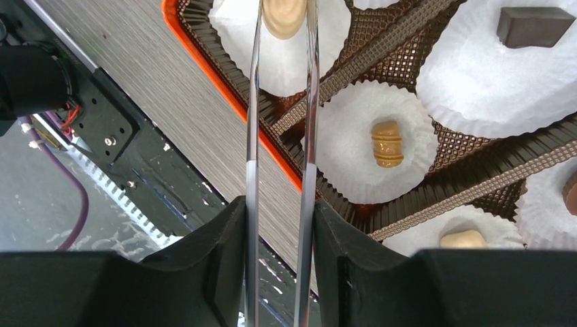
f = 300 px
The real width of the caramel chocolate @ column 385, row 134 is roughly 0.018 m.
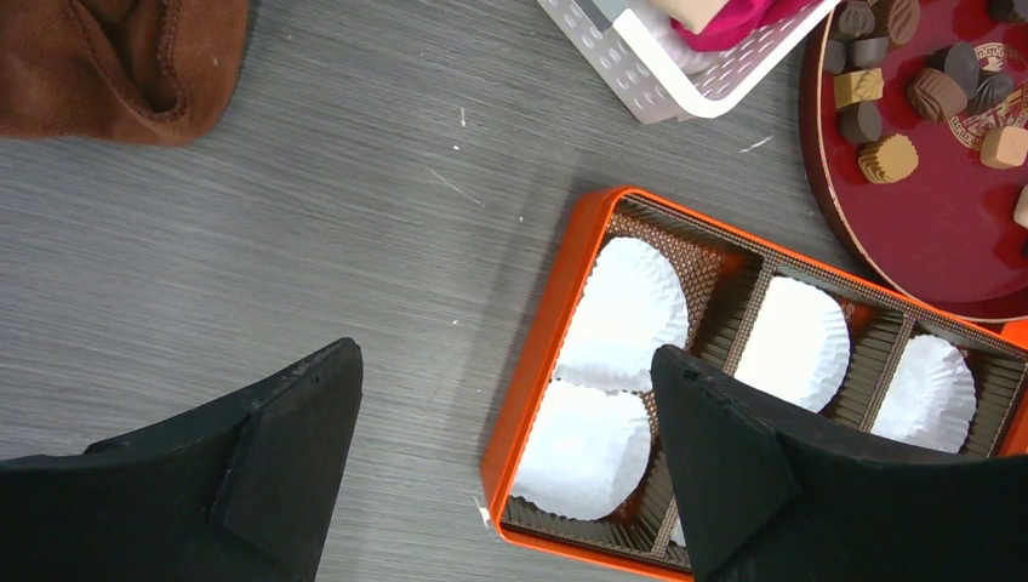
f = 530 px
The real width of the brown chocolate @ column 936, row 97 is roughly 0.033 m.
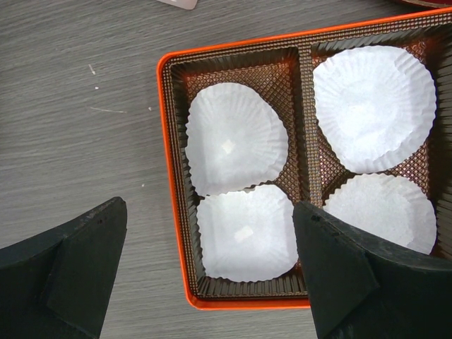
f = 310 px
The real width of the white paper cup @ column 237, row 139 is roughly 0.081 m.
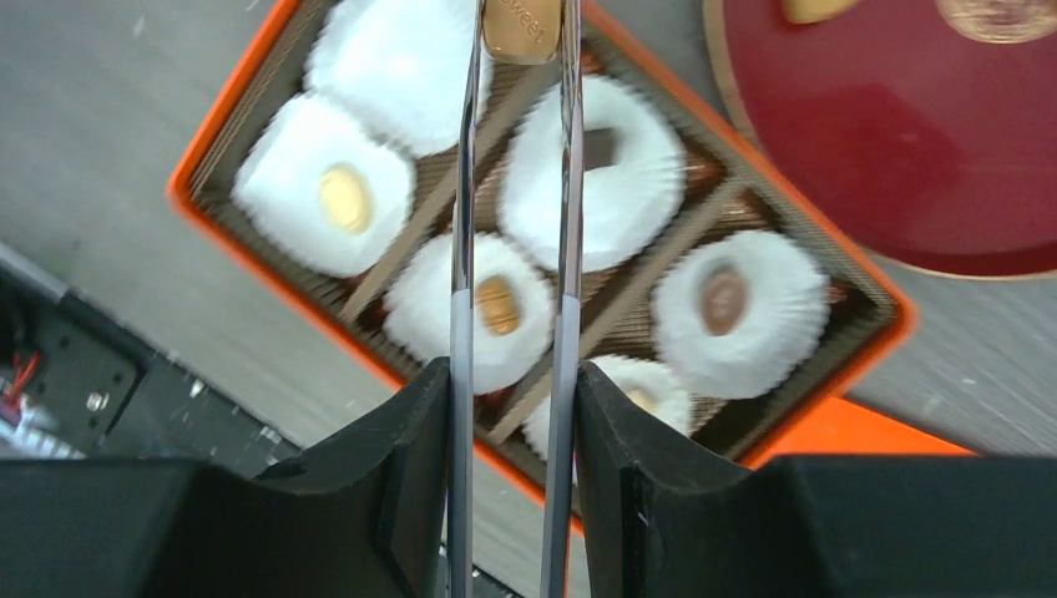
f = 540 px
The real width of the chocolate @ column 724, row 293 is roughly 0.024 m.
